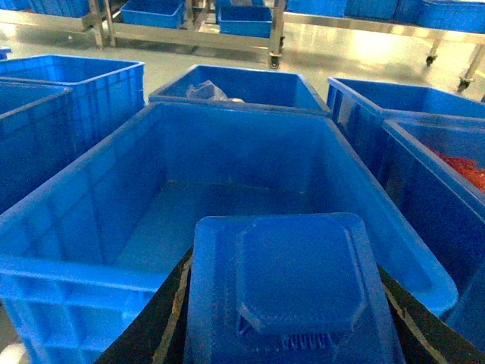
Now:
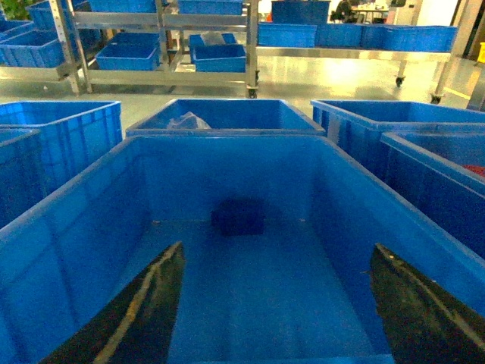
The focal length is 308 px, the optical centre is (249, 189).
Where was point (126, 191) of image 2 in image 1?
[146, 152]
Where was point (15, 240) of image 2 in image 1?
[65, 185]
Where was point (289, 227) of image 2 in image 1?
[288, 198]
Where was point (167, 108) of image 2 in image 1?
[188, 74]
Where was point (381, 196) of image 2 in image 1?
[361, 179]
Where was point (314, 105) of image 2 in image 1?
[330, 82]
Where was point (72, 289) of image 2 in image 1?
[101, 228]
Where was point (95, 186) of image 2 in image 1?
[122, 146]
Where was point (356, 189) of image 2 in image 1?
[345, 170]
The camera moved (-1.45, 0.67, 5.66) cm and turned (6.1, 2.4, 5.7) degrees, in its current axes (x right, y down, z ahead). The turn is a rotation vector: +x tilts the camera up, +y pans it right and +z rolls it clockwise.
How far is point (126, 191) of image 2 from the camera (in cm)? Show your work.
Match in image 1: (146, 152)
Lens distortion: small
Without the rotation = (146, 152) rotated by (-6.1, -2.4, -5.7) degrees = (130, 196)
Disparity in y = 196 - 191 = 5 px, too small to triangulate
Estimated depth ~ 42.9 cm
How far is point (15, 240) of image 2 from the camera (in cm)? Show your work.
Match in image 1: (65, 185)
Lens distortion: small
Without the rotation = (65, 185) rotated by (-6.1, -2.4, -5.7) degrees = (48, 238)
Disparity in x = 48 - 15 = 33 px
Pixels from centre = 48 - 249 = -201 px
Depth = (focal length * move right - pixels from centre * move ahead) / disparity = (308 * (-1.45) - (-201) * 5.66) / 33 = (-446.6 - (-1137.66)) / 33 = 691.06 / 33 = 20.9 cm
